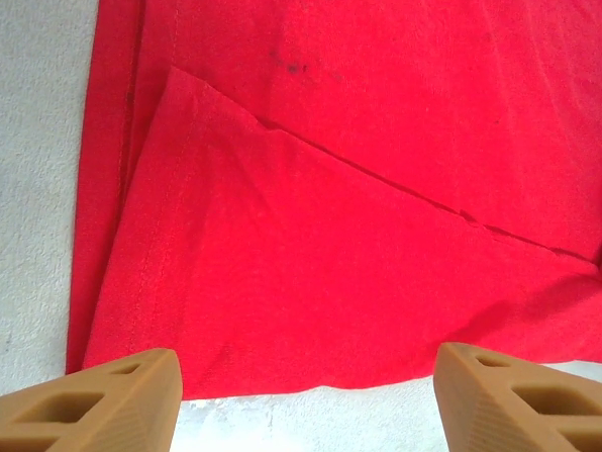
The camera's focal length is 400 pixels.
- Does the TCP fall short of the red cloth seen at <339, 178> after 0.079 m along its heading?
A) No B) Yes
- B
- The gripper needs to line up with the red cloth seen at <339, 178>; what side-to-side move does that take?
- right 0.018 m
